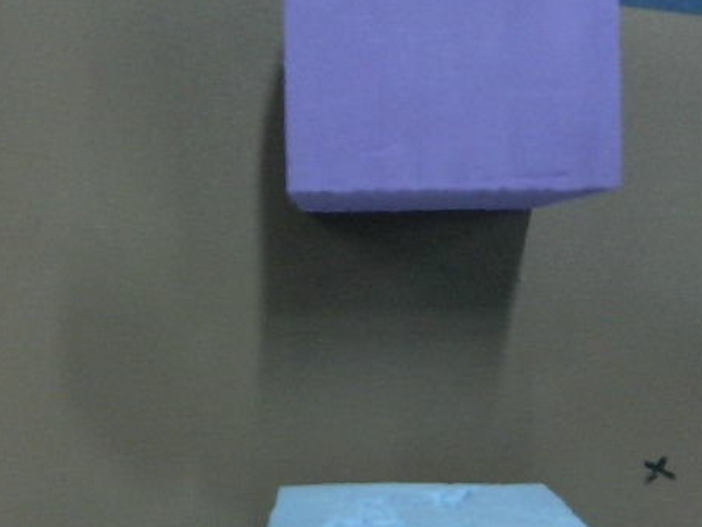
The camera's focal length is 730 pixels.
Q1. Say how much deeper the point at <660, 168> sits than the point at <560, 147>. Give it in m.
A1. 0.060

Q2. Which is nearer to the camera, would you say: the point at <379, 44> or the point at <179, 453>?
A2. point at <379, 44>

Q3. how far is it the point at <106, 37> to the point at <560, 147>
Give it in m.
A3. 0.121

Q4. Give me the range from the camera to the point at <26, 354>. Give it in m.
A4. 0.186

